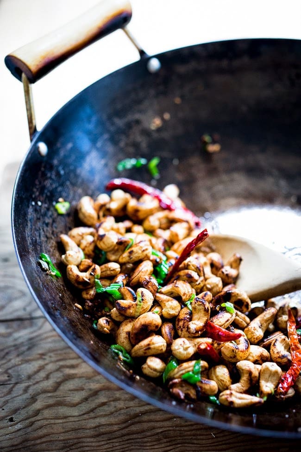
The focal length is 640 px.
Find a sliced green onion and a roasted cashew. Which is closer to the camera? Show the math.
Sliced green onion: pixel (130, 163), depth ≈ 50.0 cm
Roasted cashew: pixel (238, 399), depth ≈ 37.0 cm
Compare the depths: 37.0 < 50.0
Closer: roasted cashew
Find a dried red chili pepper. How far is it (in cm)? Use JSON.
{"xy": [152, 192], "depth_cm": 48.9}
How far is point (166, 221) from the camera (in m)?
0.474
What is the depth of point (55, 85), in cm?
62.1
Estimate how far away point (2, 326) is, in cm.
44.6
